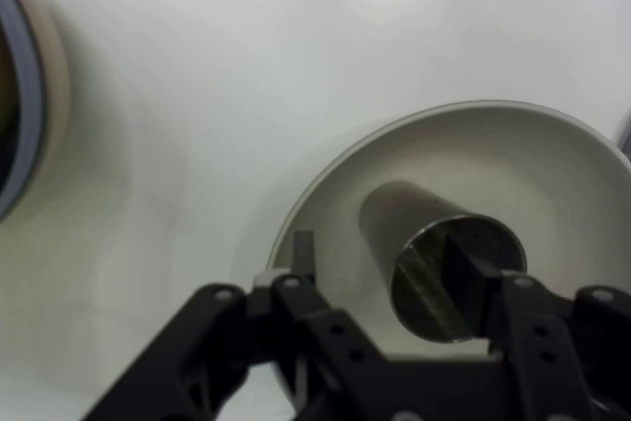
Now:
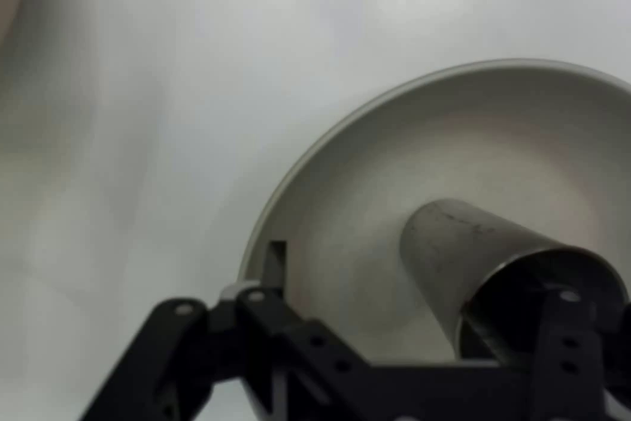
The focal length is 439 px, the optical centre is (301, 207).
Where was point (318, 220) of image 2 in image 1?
[324, 242]
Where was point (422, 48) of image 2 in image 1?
[392, 90]
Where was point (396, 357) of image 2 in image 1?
[404, 346]
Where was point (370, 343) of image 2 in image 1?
[381, 337]
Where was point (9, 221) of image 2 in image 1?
[74, 271]
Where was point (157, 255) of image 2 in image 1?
[195, 285]
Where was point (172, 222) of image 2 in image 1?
[204, 256]
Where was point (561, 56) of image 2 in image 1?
[511, 80]
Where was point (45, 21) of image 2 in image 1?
[86, 111]
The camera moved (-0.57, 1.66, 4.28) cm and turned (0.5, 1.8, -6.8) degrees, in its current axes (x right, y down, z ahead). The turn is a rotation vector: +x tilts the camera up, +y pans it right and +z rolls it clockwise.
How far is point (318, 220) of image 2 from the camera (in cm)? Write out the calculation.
Match in image 1: (324, 242)
Lens distortion: small
With the camera's turn undone = (324, 242) rotated by (-0.5, -1.8, 6.8) degrees = (306, 247)
Parallax in y = 247 - 220 = 27 px
Pixels from centre = 247 - 207 = 40 px
Depth = (focal length * move down - pixels from centre * move ahead) / parallax = (439 * 1.66 - 40 * 4.28) / 27 = (728.74 - 171.2) / 27 = 557.54 / 27 = 20.6 cm
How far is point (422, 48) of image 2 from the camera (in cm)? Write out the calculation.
Match in image 1: (392, 90)
Lens distortion: small
With the camera's turn undone = (392, 90) rotated by (-0.5, -1.8, 6.8) degrees = (390, 105)
Parallax in y = 105 - 48 = 57 px
Pixels from centre = 105 - 207 = -102 px
Depth = (focal length * move down - pixels from centre * move ahead) / parallax = (439 * 1.66 - (-102) * 4.28) / 57 = (728.74 - (-436.56)) / 57 = 1165.3 / 57 = 20.4 cm
